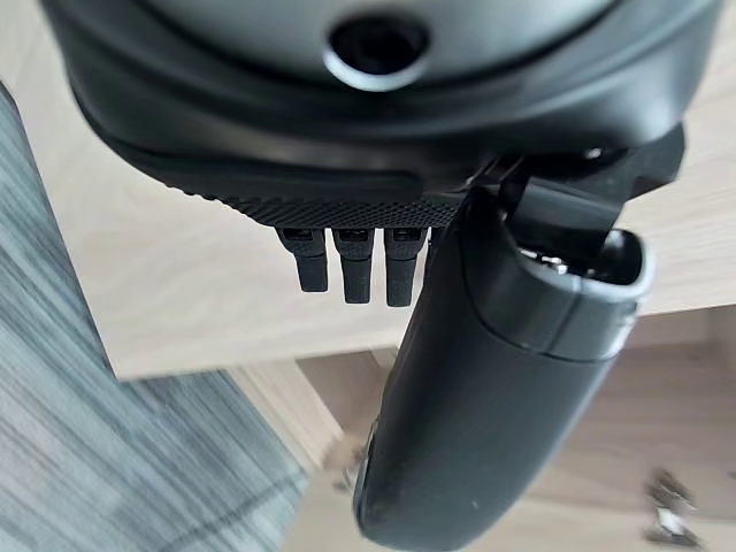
<question>Could you check if pixel (424,205) is closer to the camera than 20 centimeters? Reply YES or NO.</question>
<answer>YES</answer>
<question>Would pixel (439,165) be more than 3 centimeters from the camera in this shot? Reply YES or NO.</question>
<answer>YES</answer>
<question>Pixel (490,78) — depth? In centimeters, please.</question>
<answer>about 4.4 centimeters</answer>
<question>From where this photo was taken, how far away is pixel (454,407)? In centimeters, please.</question>
<answer>about 6.6 centimeters</answer>
<question>Which is farther away in this picture, pixel (16,273) or pixel (360,519)?</question>
<answer>pixel (16,273)</answer>
